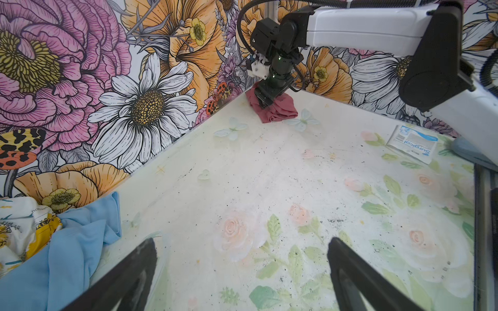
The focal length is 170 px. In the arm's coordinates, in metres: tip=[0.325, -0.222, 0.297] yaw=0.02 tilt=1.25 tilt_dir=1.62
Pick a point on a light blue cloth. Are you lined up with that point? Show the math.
Light blue cloth: pixel (49, 281)
Going straight down, the gripper lands at: (259, 309)
Gap right in the picture ~ -0.340 m
Gap up in the picture ~ 0.035 m
Picture right, in the arm's axes = (cos(yaw), sin(yaw)) = (cos(0.02), sin(0.02)) = (1.000, 0.020)
Picture up, in the arm's axes = (-sin(yaw), cos(yaw)) = (-0.020, 1.000)
Move = gap right * picture right + gap up * picture up = -0.340 * (1.000, 0.020) + 0.035 * (-0.020, 1.000) = (-0.341, 0.028) m
Target = tip + move = (0.325, -0.222) + (-0.341, 0.028) = (-0.016, -0.194) m
Length of the move = sqrt((-0.341)**2 + 0.028**2) = 0.342 m
Lined up (within 0.02 m)? 0.342 >= 0.02, so no
